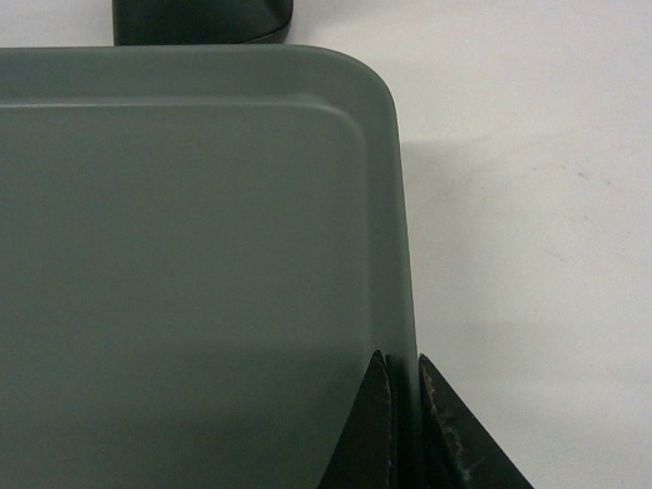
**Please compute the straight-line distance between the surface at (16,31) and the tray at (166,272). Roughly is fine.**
about 305mm

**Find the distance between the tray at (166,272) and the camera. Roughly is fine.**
about 125mm

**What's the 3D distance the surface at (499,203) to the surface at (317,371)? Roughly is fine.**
about 124mm

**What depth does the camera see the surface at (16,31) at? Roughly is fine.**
about 339mm

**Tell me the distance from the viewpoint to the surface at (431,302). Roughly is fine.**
about 176mm

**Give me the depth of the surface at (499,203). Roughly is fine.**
about 200mm

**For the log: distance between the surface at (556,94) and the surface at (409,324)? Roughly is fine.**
about 181mm

